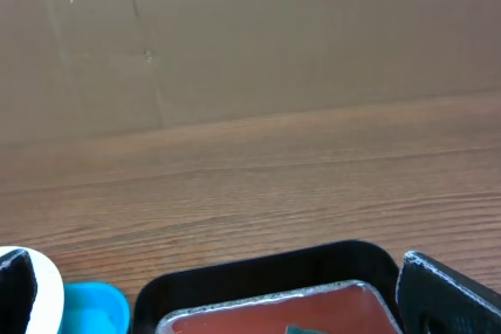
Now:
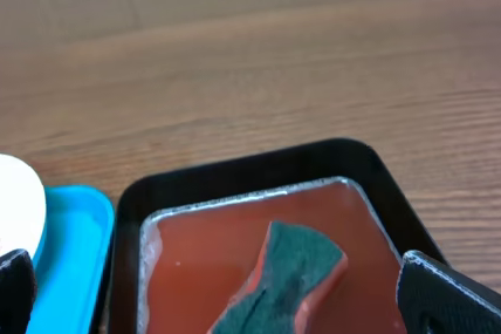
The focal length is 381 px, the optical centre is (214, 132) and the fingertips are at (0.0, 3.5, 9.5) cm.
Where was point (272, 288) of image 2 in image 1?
out of view
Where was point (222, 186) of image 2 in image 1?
[239, 287]
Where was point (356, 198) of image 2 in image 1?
[373, 303]
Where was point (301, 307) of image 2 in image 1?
out of view
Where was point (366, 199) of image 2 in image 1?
[384, 305]
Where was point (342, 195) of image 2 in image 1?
[359, 299]
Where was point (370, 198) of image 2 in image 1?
[388, 304]
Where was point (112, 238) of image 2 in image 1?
out of view
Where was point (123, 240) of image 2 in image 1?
out of view
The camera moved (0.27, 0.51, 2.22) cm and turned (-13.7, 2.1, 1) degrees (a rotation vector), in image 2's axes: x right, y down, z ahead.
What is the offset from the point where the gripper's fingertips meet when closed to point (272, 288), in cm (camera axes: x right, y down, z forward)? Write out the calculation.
Same point in image 1: out of view, so can't triangulate
Depth by eye ≈ 22.4 cm
Right of the camera = (x − centre x) × depth ÷ focal length = (272 − 214) × 22.4 ÷ 381 = 3.4 cm
Down from the camera = (y − centre y) × depth ÷ focal length = (288 − 132) × 22.4 ÷ 381 = 9.2 cm
Offset = (right, down, depth) − fingertips = (3.4, 9.2, 22.4) − (0.0, 3.5, 9.5) = (3.4, 5.7, 12.9) cm
Between the fingers? no
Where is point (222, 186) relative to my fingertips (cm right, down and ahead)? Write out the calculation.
Same point in image 1: (239, 287)
Lens distortion: small
Without the rotation = (239, 287) rotated by (13.7, -2.1, -1) degrees = (226, 188)
Shift in x = 226 − 222 = 4 px, too small to triangulate
Depth by eye ≈ 29.8 cm
Right of the camera = (x − centre x) × depth ÷ focal length = (222 − 214) × 29.8 ÷ 381 = 0.6 cm
Down from the camera = (y − centre y) × depth ÷ focal length = (186 − 132) × 29.8 ÷ 381 = 4.2 cm
Offset = (right, down, depth) − fingertips = (0.6, 4.2, 29.8) − (0.0, 3.5, 9.5) = (0.6, 0.7, 20.3) cm
Between the fingers? no
